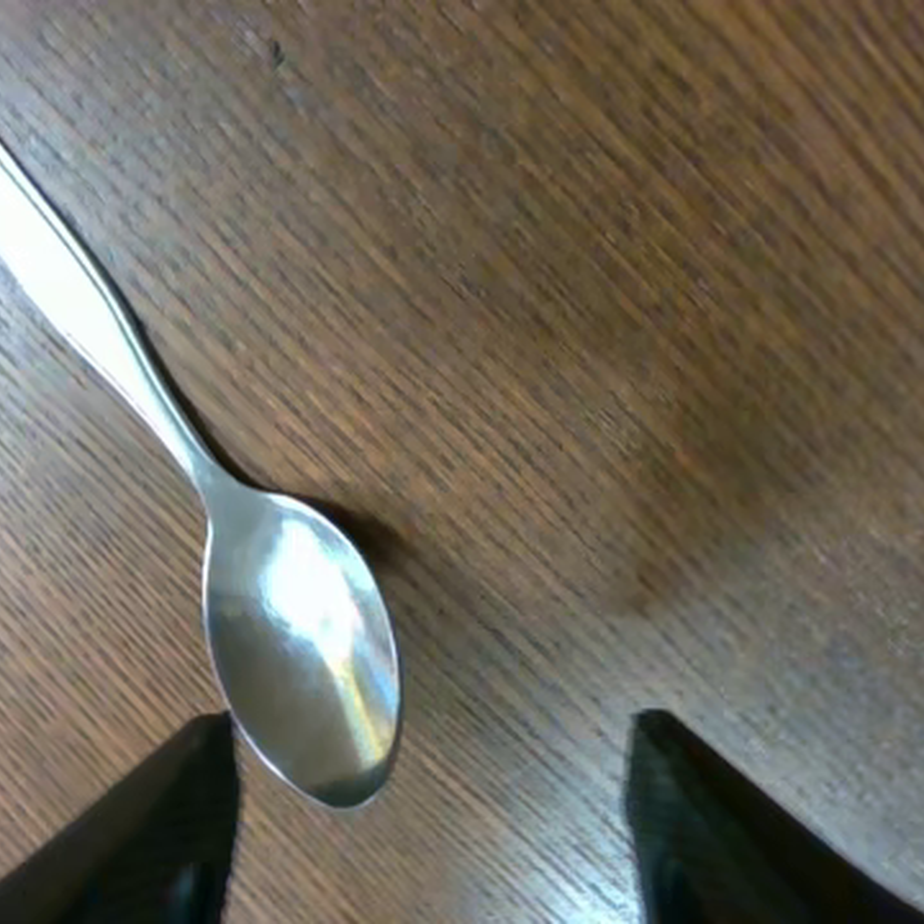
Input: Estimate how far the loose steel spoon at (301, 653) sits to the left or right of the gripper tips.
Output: Estimate: 1.9 centimetres left.
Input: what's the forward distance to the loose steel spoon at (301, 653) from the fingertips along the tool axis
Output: Roughly 2.3 centimetres.
